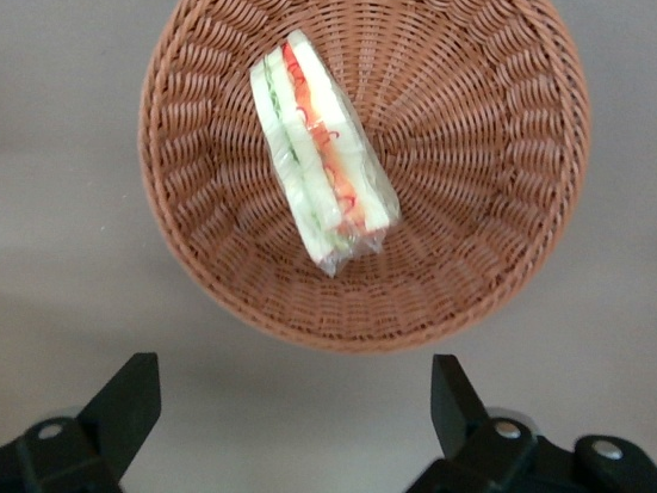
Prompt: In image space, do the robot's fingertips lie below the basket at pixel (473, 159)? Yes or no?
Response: yes

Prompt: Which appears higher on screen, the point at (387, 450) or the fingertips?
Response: the fingertips

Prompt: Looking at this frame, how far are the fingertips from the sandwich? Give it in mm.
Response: around 125 mm

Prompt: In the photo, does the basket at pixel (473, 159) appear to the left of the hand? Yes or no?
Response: no

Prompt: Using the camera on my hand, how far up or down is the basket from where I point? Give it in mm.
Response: up: 61 mm

